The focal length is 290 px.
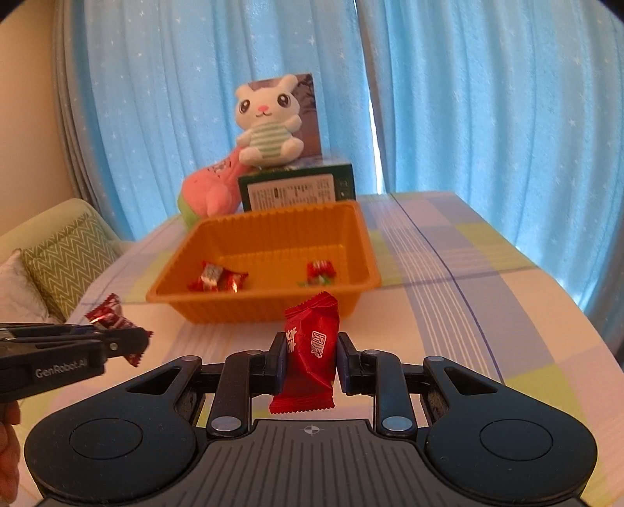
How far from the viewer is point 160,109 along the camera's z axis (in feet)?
2.771

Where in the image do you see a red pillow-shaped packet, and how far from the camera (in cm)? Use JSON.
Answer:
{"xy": [310, 350], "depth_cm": 12.2}

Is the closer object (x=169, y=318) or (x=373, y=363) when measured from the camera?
(x=373, y=363)

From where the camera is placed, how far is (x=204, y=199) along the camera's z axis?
1.817ft

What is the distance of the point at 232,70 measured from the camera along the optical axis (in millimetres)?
732

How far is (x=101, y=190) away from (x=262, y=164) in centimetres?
116.9

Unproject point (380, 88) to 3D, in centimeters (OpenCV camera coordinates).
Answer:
(16.8, -43.9, 59.8)

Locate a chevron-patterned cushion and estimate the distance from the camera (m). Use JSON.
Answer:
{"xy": [70, 252], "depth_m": 0.870}

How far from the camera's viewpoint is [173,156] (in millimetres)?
940

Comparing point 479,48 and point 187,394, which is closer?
point 187,394

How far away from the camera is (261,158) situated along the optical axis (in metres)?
0.484

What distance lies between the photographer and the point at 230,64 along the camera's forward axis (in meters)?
0.722

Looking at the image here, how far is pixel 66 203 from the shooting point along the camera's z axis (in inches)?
39.60

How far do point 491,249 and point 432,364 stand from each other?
1.395ft

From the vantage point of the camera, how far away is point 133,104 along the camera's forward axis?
0.888 meters

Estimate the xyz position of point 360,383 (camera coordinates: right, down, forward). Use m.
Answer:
(0.017, 0.038, 0.092)

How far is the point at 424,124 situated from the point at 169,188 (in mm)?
944

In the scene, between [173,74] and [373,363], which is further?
[173,74]

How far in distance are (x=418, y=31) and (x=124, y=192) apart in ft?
4.381
